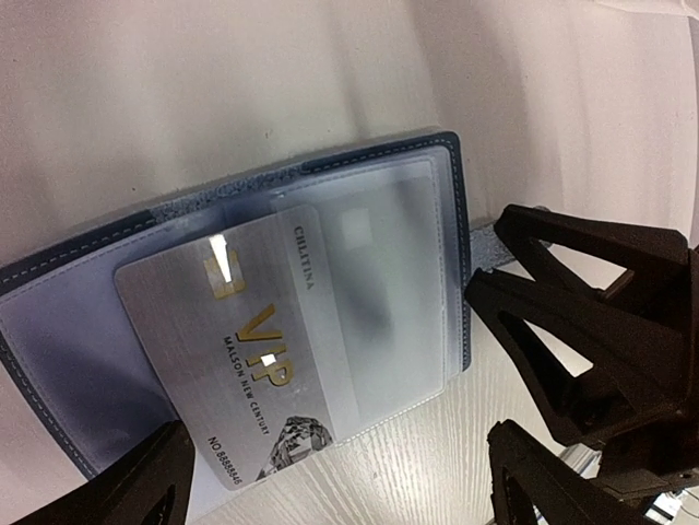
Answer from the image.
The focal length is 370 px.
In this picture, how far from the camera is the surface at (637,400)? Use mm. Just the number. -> 78
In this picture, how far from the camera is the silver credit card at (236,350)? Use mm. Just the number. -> 102
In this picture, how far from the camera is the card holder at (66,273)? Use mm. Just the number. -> 78
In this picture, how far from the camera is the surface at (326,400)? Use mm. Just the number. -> 122
